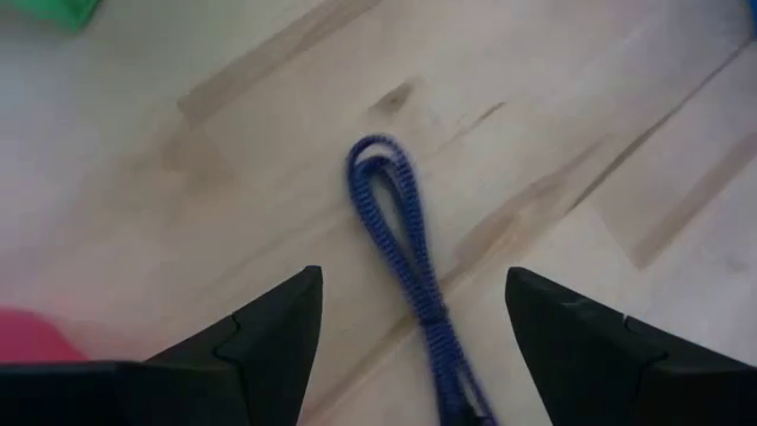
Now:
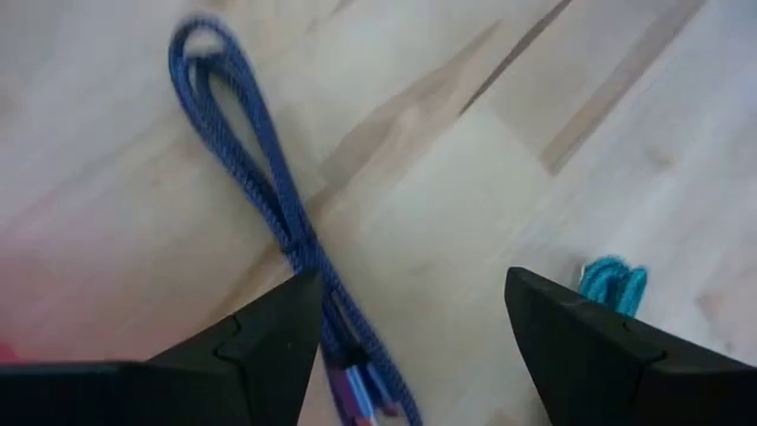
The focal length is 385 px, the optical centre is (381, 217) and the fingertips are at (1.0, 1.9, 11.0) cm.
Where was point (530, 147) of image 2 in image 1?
[622, 244]
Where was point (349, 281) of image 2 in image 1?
[470, 353]
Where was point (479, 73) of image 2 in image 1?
[584, 180]
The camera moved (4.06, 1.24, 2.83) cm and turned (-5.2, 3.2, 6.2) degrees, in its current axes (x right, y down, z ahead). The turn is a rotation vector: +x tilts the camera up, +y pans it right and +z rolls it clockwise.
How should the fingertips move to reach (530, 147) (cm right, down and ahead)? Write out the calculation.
In image 1: (622, 244)
Lens distortion: small
Corrected for the turn = (622, 244) rotated by (5.2, -3.2, -6.2) degrees = (593, 185)
Shift in x = 593 - 530 = 63 px
Pixels from centre = 593 - 381 = 212 px
Depth = (focal length · move right - pixels from centre · move ahead) / shift = (385 · 4.06 - 212 · 2.83) / 63 = (1563.1 - 599.96) / 63 = 963.14 / 63 = 15.3 cm
Right of the camera = (x - centre x) · depth / focal length = (530 - 381) · 15.3 / 385 = 5.9 cm
Down from the camera = (y - centre y) · depth / focal length = (147 - 217) · 15.3 / 385 = -2.8 cm
From the fingertips = (right, down, depth) - fingertips = (5.9, -2.8, 15.3) - (1.0, 1.9, 11.0) = (4.9, -4.7, 4.3) cm
If I closed now, would that point be between the fingertips? no
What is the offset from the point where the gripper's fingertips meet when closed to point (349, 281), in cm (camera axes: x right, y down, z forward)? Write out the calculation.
In image 1: (470, 353)
Lens distortion: small
Corrected for the turn = (470, 353) rotated by (5.2, -3.2, -6.2) degrees = (457, 305)
Shift in x = 457 - 349 = 108 px
Pixels from centre = 457 - 381 = 76 px
Depth = (focal length · move right - pixels from centre · move ahead) / shift = (385 · 4.06 - 76 · 2.83) / 108 = (1563.1 - 215.08) / 108 = 1348.02 / 108 = 12.5 cm
Right of the camera = (x - centre x) · depth / focal length = (349 - 381) · 12.5 / 385 = -1.0 cm
Down from the camera = (y - centre y) · depth / focal length = (281 - 217) · 12.5 / 385 = 2.1 cm
From the fingertips = (right, down, depth) - fingertips = (-1.0, 2.1, 12.5) - (1.0, 1.9, 11.0) = (-2.0, 0.2, 1.5) cm
If I closed now, would that point be between the fingertips? maybe
